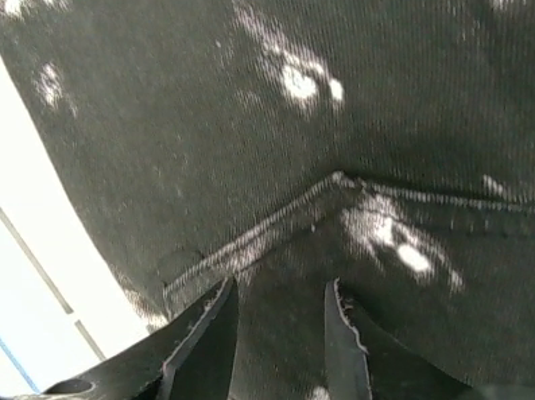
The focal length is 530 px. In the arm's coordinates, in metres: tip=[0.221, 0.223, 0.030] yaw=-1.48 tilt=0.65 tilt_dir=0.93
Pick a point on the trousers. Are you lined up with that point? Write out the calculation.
Trousers: pixel (410, 80)
Spot straight below the gripper: (280, 294)
Offset right in the image ≈ 0.033 m
Offset up in the image ≈ 0.063 m
Image right, in the arm's axes = (cos(yaw), sin(yaw)) = (cos(-1.48), sin(-1.48)) = (0.091, -0.996)
Image up, in the arm's axes = (-sin(yaw), cos(yaw)) = (0.996, 0.091)
Move = offset right * image right + offset up * image up = 0.033 * (0.091, -0.996) + 0.063 * (0.996, 0.091) = (0.066, -0.027) m
Goal = tip + move = (0.221, 0.223) + (0.066, -0.027) = (0.287, 0.196) m
Distance to move = sqrt(0.066^2 + (-0.027)^2) = 0.071 m
Lined up (within 0.02 m)? 0.071 >= 0.02, so no
